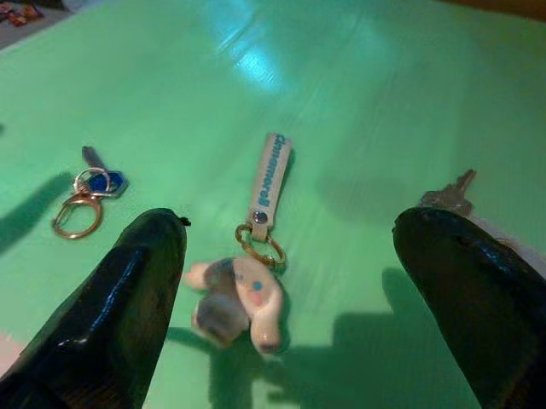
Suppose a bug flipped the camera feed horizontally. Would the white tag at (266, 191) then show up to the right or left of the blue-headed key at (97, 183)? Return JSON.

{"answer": "left"}

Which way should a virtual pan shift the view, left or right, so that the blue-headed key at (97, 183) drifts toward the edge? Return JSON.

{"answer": "right"}

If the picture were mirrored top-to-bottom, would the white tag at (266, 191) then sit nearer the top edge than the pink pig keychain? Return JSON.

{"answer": "no"}

